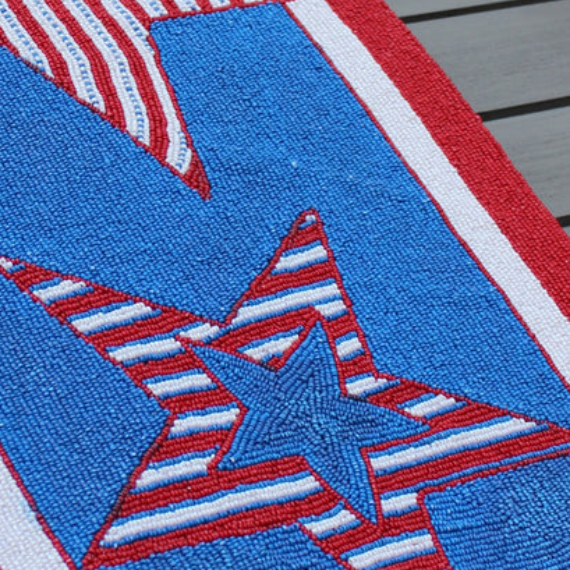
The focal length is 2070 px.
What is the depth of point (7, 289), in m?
0.74
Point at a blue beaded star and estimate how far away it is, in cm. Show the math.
Location: (308, 417)
Endpoints: (194, 349), (402, 439)
Size in pixels = sqrt((402 - 194)^2 + (439 - 349)^2) = 227 px
Physical size: about 8.0 cm
Distance = focal length * physical size / size in pixels = 2070 * 8.0 / 227 = 73.0 cm
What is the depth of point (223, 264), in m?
0.76
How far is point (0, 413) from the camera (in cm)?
70.8
